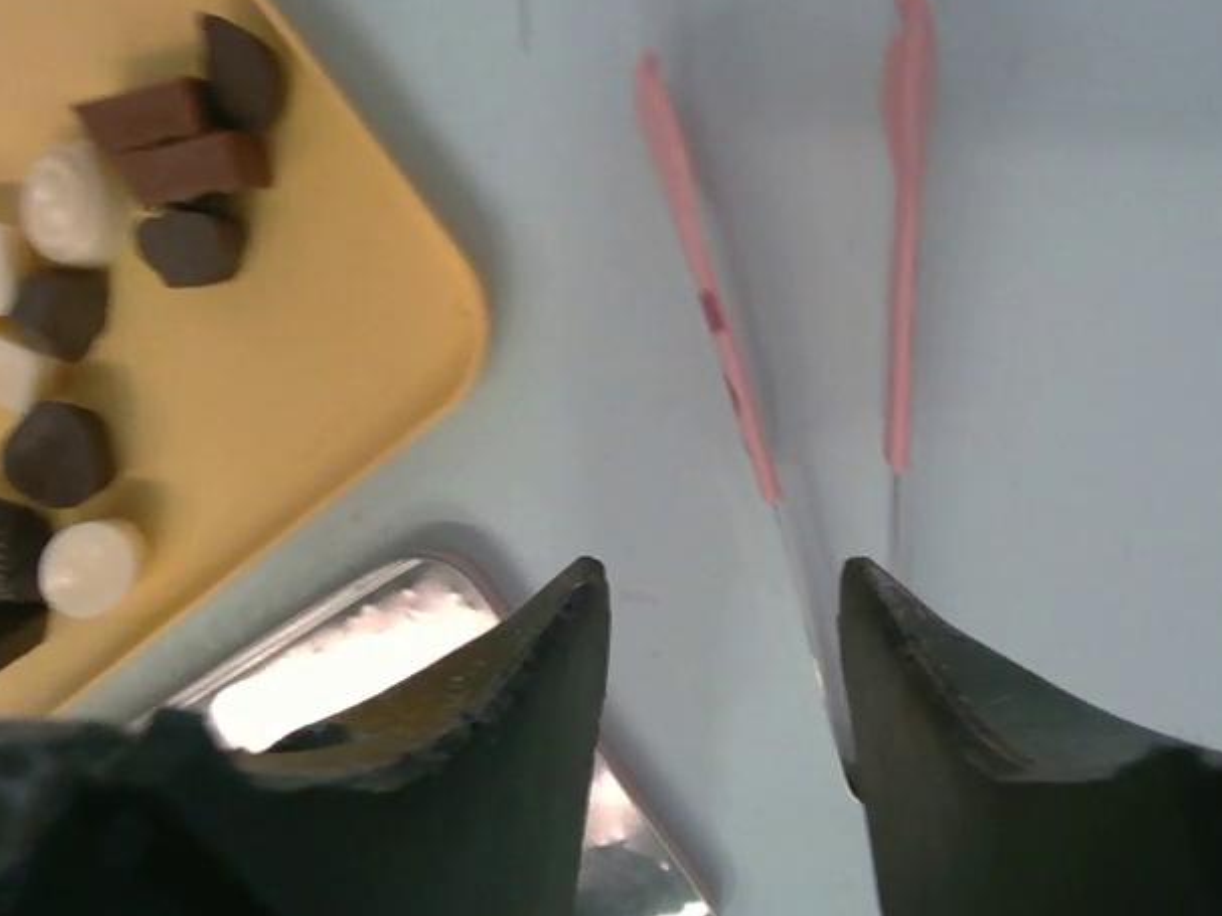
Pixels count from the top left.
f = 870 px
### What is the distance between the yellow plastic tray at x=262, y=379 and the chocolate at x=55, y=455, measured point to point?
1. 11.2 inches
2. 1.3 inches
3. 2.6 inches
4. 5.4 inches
3. 2.6 inches

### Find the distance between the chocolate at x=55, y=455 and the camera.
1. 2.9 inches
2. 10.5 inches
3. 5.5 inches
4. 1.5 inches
2. 10.5 inches

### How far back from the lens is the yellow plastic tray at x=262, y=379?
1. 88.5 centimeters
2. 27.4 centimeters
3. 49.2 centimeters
2. 27.4 centimeters

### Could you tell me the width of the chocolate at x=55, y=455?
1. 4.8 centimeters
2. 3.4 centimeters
2. 3.4 centimeters

